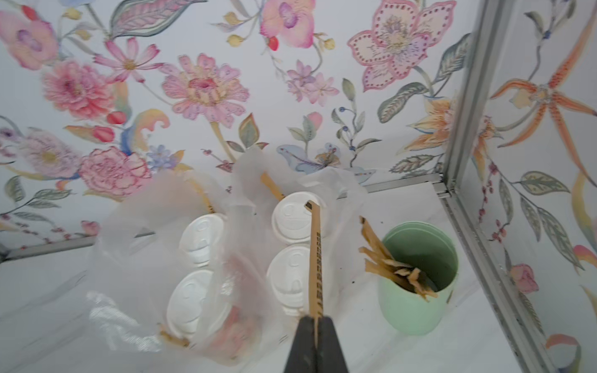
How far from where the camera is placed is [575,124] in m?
0.324

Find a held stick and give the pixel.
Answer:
(315, 261)

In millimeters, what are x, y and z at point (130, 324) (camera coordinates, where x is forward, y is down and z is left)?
(327, 142, 185)

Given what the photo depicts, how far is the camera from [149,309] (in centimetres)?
35.0

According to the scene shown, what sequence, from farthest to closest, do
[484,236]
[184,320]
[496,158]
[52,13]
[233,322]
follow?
1. [484,236]
2. [496,158]
3. [52,13]
4. [233,322]
5. [184,320]

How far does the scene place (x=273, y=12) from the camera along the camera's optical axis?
425 mm

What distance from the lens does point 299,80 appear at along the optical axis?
0.506 meters

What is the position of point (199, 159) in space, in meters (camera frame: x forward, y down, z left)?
(0.631, -0.057, 0.216)

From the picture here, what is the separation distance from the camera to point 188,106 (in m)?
0.542

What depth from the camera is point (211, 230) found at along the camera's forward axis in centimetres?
44.2

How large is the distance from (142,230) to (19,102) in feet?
1.187

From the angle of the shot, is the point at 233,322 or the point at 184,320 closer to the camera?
the point at 184,320

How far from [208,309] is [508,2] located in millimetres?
576

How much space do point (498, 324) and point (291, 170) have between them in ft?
1.551

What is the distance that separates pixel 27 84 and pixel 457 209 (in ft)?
2.821

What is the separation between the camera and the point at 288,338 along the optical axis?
0.500 metres

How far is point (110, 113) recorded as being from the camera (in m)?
0.545

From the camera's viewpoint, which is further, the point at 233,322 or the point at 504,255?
the point at 504,255
